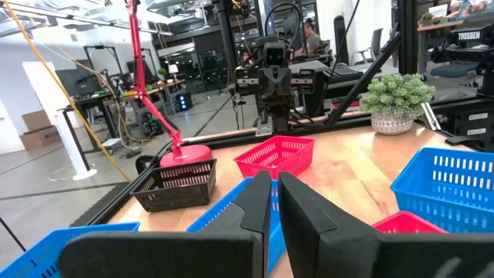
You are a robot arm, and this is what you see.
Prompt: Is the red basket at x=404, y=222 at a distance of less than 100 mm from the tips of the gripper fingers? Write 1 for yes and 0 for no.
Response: 0

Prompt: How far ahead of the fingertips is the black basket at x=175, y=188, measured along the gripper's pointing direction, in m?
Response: about 0.306 m

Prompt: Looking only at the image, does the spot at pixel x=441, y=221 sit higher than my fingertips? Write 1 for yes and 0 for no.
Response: 0

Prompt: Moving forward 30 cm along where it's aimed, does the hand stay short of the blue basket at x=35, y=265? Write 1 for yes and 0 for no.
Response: 0

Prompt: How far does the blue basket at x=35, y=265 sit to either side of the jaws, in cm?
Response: left by 30.5 cm

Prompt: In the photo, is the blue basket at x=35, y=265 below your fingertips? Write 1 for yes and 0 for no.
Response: 1

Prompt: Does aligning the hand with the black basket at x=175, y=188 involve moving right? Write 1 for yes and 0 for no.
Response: 0

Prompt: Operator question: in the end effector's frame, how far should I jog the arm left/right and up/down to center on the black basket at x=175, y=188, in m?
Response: left by 0.146 m / down by 0.182 m

